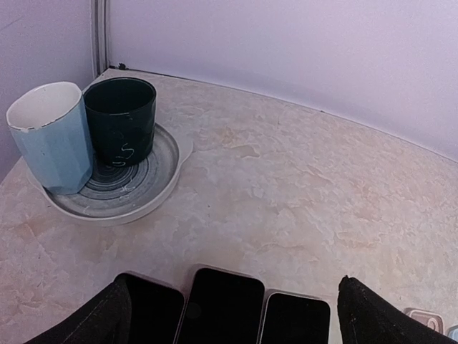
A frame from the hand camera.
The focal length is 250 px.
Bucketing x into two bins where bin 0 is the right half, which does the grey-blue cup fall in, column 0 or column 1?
Column 1.

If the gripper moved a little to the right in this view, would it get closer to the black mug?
No.

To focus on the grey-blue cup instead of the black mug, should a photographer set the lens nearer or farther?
Nearer.

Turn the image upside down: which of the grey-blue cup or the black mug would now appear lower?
The black mug.

